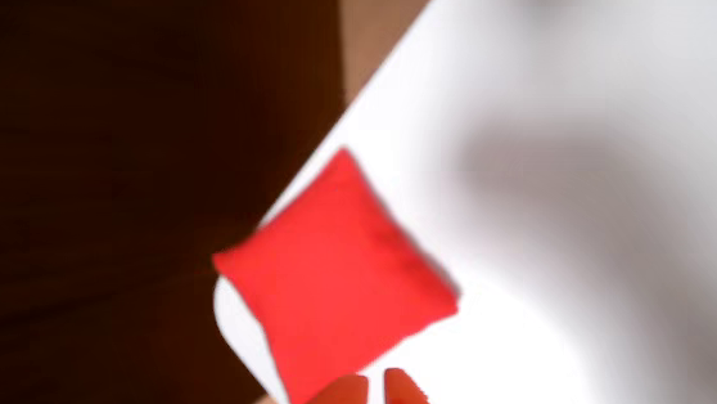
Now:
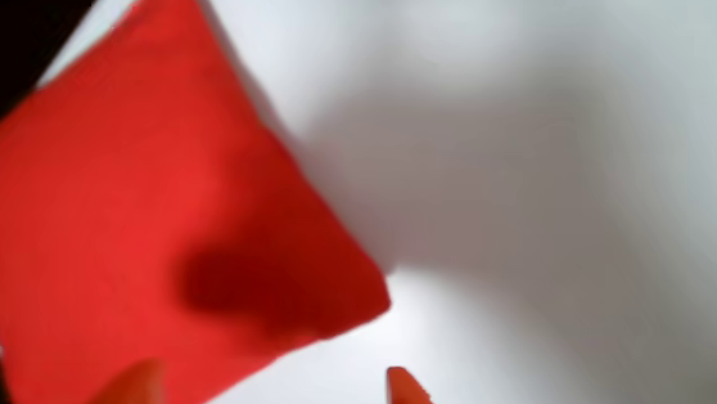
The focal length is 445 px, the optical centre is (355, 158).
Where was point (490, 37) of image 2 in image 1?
[512, 174]
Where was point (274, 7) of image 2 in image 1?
[400, 166]
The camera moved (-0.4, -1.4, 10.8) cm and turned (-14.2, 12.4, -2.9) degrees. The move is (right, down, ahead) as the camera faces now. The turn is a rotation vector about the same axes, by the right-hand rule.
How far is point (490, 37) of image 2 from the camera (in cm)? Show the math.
Match in image 1: (512, 174)
Lens distortion: small
With the camera's turn undone = (512, 174) rotated by (14.2, -12.4, 2.9) degrees = (413, 69)
Parallax in x = 413 - 490 = -77 px
Pixels from centre = 413 - 355 = 58 px
Depth = (focal length × move right - pixels from centre × move ahead) / parallax = (445 × (-0.4) - 58 × 10.8) / (-77) = (-178 - 626.4) / (-77) = -804.4 / (-77) = 10.4 cm
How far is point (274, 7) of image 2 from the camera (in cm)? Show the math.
Match in image 1: (400, 166)
Lens distortion: small
With the camera's turn undone = (400, 166) rotated by (14.2, -12.4, 2.9) degrees = (305, 53)
Parallax in y = 53 - 7 = 46 px
Pixels from centre = 53 - 158 = -105 px
Depth = (focal length × move down - pixels from centre × move ahead) / parallax = (445 × (-1.4) - (-105) × 10.8) / 46 = (-623 - (-1134)) / 46 = 511 / 46 = 11.1 cm
